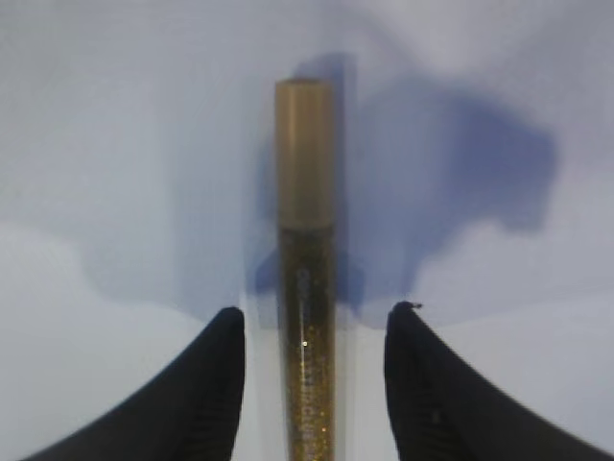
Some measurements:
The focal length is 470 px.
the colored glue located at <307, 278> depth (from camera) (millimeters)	115
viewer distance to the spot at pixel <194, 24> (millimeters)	102
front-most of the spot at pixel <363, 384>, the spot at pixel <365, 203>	spot at pixel <365, 203>
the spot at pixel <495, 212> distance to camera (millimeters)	117
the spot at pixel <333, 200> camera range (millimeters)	113
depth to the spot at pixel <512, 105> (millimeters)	107
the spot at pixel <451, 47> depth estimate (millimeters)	103
